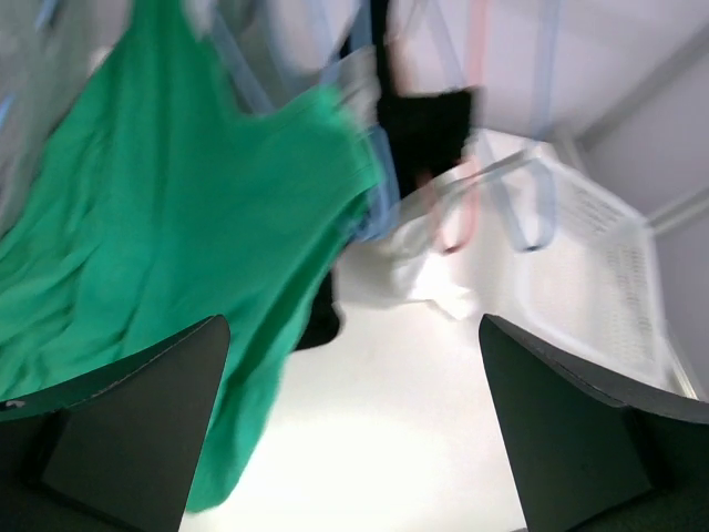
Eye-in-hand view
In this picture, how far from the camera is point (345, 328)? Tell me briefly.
About 567mm.
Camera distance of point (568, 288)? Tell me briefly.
Depth: 770mm.
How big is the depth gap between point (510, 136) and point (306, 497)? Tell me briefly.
482mm farther.
